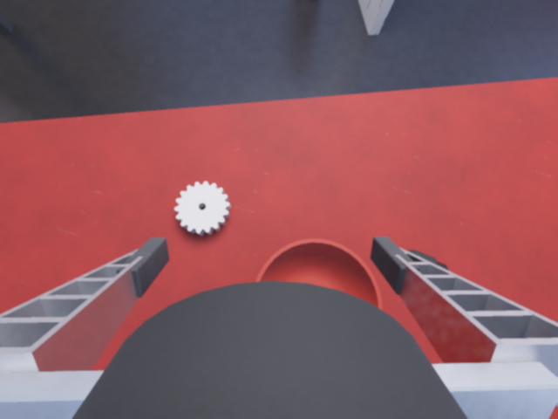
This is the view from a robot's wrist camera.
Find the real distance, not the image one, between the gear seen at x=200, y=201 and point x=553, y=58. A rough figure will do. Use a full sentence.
distance from the gear seen at x=200, y=201 to point x=553, y=58 is roughly 2.1m
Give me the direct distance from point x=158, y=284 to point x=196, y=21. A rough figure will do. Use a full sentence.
The estimated distance from point x=196, y=21 to point x=158, y=284 is 1.6m.
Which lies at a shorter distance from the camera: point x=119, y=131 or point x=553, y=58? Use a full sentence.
Weighing point x=119, y=131 against point x=553, y=58 for camera distance, the nearer is point x=119, y=131.
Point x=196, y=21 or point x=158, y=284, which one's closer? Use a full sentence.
For point x=158, y=284 versus point x=196, y=21, closer to the camera is point x=158, y=284.
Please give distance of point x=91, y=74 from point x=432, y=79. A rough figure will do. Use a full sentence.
Between point x=91, y=74 and point x=432, y=79, the distance is 1.7m.
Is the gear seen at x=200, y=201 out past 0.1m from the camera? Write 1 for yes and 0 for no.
1
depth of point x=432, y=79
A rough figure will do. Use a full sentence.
The depth of point x=432, y=79 is 1.3m.
